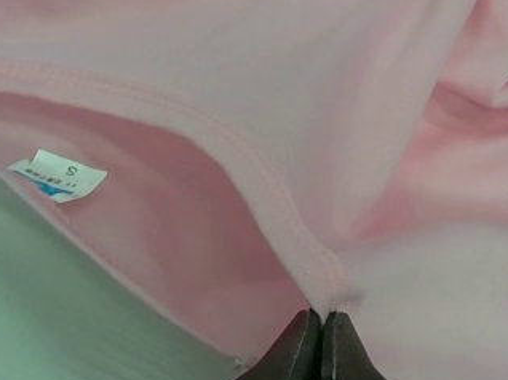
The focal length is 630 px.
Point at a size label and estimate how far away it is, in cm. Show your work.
Location: (58, 173)
Opposite edges: (14, 163), (91, 191)
Size in the image = sqrt((91 - 14)^2 + (191 - 163)^2) = 82 px
Actual size ≈ 2.8 cm
Depth = focal length * actual size / size in the image = 630 * 2.8 / 82 = 21.5 cm
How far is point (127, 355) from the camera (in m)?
0.237
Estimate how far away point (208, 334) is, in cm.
23.9
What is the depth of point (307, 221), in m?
0.240
